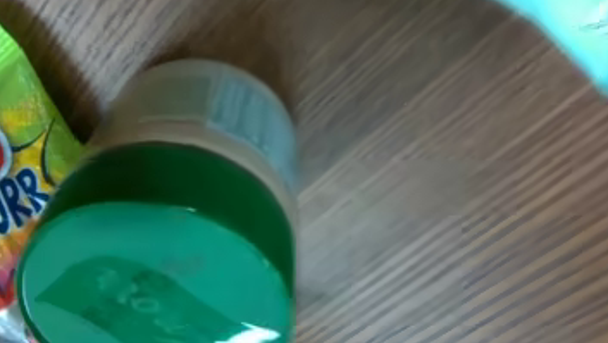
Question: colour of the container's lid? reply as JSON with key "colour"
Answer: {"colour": "green"}

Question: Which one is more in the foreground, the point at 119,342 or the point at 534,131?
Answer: point at 119,342

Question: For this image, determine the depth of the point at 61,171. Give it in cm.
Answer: 17.6

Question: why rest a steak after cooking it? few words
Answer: So it keeps its juices

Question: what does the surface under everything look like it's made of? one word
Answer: Wood

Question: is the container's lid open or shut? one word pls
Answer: Shut

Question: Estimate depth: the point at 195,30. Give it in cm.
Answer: 17.6

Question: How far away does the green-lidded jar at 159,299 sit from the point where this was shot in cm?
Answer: 12.2

